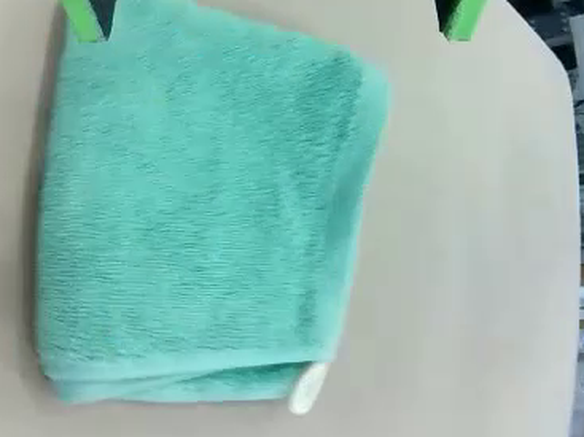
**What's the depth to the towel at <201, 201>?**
27.0 cm

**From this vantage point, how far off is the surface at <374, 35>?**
39.8 cm

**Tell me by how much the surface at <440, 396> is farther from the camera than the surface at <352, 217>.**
10.6 cm

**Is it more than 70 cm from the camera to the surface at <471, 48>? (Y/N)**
N

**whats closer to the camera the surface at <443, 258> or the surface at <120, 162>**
the surface at <120, 162>

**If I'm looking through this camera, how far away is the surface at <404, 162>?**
41.4 cm

